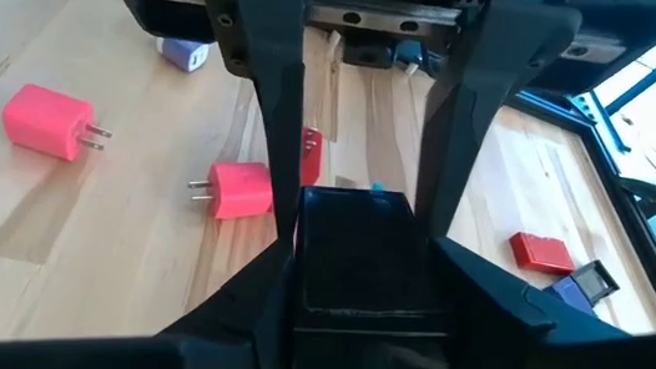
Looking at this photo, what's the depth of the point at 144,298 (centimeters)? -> Roughly 24.6cm.
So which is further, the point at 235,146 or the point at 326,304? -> Farther: the point at 235,146
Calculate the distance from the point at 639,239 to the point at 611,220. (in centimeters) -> I'd say 3.7cm.
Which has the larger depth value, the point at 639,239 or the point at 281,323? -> The point at 639,239 is farther.
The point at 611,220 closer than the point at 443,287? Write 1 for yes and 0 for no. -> 0
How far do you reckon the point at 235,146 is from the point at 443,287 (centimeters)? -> 27.7cm
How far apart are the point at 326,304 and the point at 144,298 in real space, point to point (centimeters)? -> Straight line: 20.4cm.
